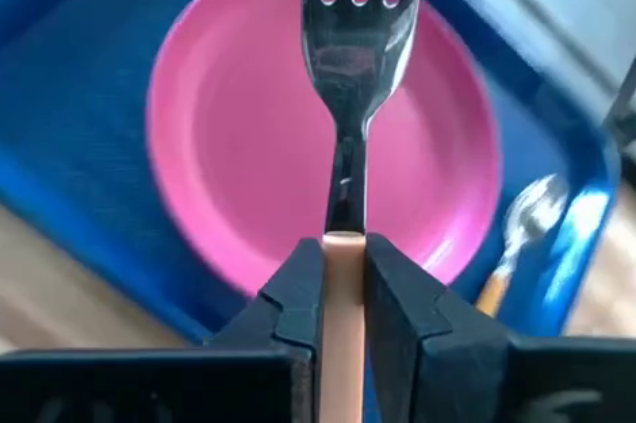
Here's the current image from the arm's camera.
(1) Relative to the hand, does the pink plate at <249, 168> fall on the left or right?
Solution: left
(2) Looking at the image, how far left or right of the fingertips is the fork at <356, 58>? Give it in inches.
Solution: right by 0.2
(3) how far do the fingers have to go forward to get to the fork at <356, 58>
Give it in inches. Just the number.
Solution: 0.9
(4) Would moving the gripper 3in in its pointing direction leave it still before the pink plate at <249, 168>?
Solution: Yes.
(5) Tell me the up/down offset of the fork at <356, 58> relative to the end effector's line of sight in the wrist image. Give it in inches.
Solution: up by 1.8
